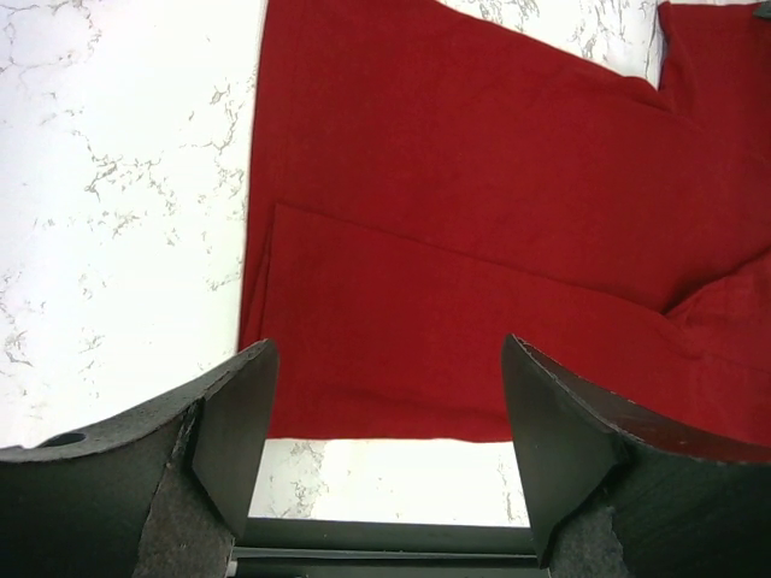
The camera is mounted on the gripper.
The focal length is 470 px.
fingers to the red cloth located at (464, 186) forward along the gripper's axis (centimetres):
22.6
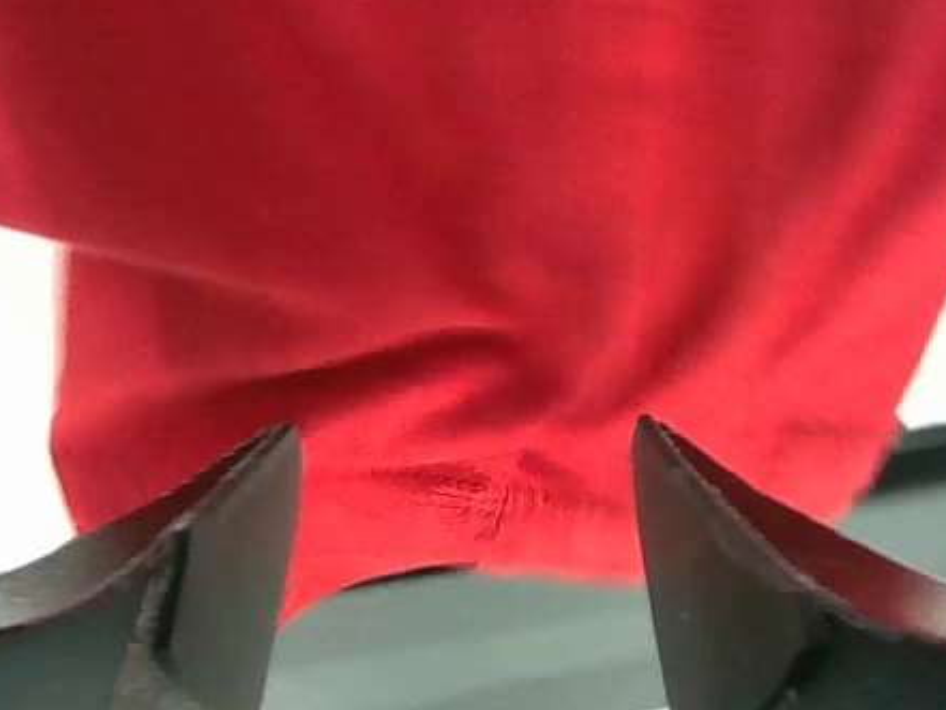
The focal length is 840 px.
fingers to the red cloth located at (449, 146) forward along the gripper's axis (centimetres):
3.8
